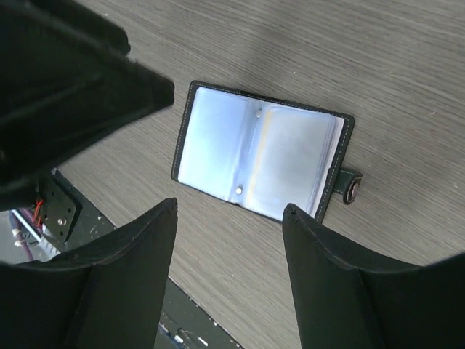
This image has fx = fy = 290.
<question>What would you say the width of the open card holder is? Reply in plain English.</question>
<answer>I'd say 9.9 cm.</answer>
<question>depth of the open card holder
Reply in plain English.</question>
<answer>About 24.7 cm.</answer>
